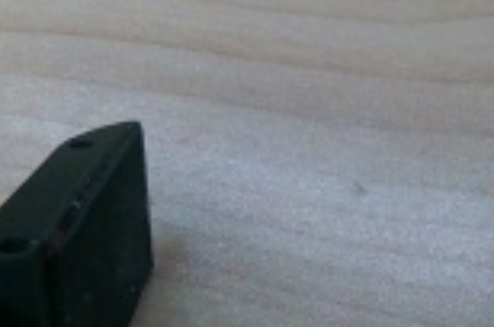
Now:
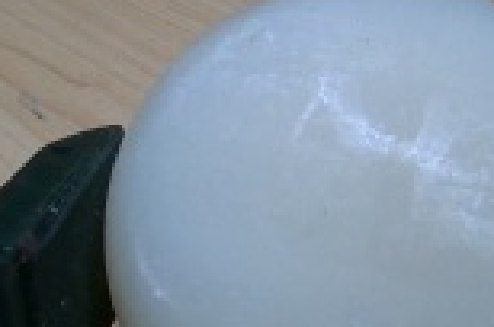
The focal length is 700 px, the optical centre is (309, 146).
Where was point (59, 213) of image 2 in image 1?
on the gripper
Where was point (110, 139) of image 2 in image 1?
on the gripper
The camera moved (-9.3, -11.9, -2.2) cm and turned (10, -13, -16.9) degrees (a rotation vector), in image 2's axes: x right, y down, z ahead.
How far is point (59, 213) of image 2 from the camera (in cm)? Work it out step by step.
In image 1: it moves with the camera, so can't triangulate
Depth by eye: about 7.6 cm
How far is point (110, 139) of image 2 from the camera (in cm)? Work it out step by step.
In image 1: it moves with the camera, so can't triangulate
Depth by eye: about 9.3 cm
